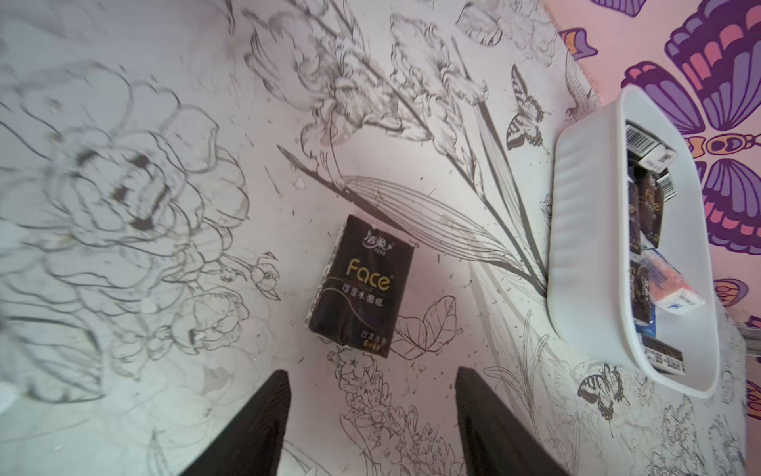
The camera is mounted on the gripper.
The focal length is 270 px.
If every pixel's y were replaced by height minus y, which side would the box at pixel 585,247 land on, left or right?
=> right
Would the box at pixel 585,247 be left of centre in a horizontally flipped copy of this image?
=> yes
